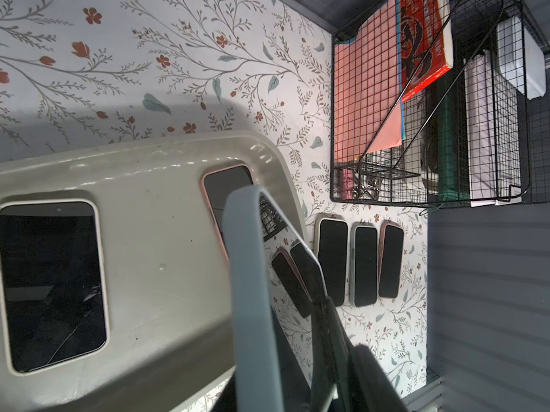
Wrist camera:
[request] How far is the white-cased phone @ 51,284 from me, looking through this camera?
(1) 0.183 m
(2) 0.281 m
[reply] (2)
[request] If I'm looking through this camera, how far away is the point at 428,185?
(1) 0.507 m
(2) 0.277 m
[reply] (1)
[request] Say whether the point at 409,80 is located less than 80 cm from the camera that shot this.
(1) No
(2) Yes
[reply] (2)
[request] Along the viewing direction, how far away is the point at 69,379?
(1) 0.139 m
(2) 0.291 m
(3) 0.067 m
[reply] (2)
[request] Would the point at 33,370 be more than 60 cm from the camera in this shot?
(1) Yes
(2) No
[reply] (2)
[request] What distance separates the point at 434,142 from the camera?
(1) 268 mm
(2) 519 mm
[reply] (2)
